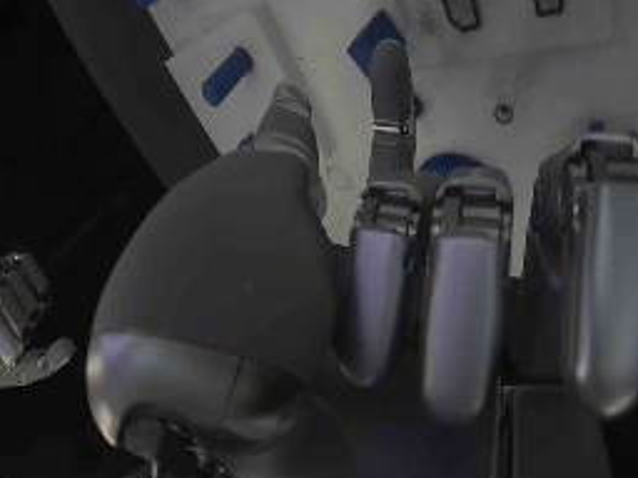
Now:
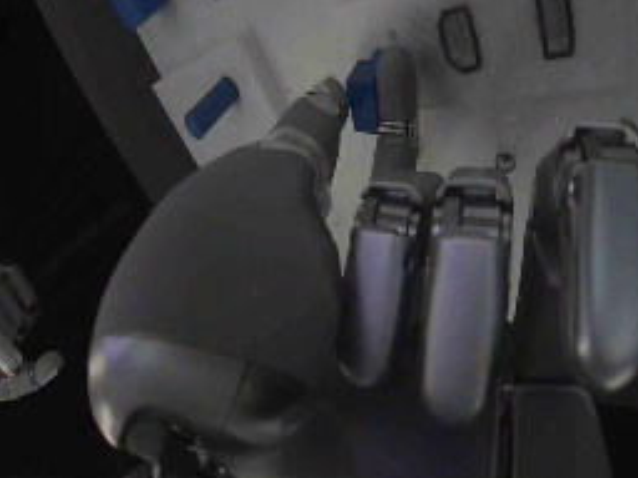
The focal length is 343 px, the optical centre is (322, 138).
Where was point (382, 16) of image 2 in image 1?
out of view
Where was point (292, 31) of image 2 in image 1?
[304, 0]
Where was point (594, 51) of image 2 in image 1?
[582, 8]
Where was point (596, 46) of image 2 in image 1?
[584, 3]
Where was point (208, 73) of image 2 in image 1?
[221, 45]
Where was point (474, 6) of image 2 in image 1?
out of view
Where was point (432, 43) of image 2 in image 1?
[435, 5]
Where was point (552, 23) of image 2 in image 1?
out of view
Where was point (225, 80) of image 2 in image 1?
[239, 51]
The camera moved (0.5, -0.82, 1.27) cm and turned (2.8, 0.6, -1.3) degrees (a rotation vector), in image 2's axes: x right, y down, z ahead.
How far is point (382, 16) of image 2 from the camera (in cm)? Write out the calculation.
Same point in image 1: out of view, so can't triangulate
Depth by eye ≈ 14.1 cm
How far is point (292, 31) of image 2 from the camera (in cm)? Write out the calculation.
Same point in image 1: (304, 0)
Lens distortion: too large to triangulate
Depth by eye ≈ 18.0 cm
